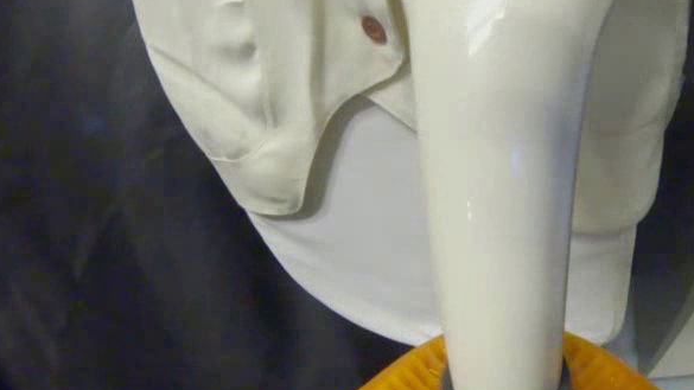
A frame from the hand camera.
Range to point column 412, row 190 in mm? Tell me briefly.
About 231 mm.
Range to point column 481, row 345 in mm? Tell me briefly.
About 89 mm.
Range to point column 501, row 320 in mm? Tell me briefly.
About 84 mm.
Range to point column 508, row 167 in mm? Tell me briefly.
About 76 mm.
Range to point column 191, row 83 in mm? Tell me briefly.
About 277 mm.
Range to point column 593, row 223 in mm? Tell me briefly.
About 163 mm.
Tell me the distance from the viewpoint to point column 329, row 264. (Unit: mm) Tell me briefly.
Estimated at 373 mm.
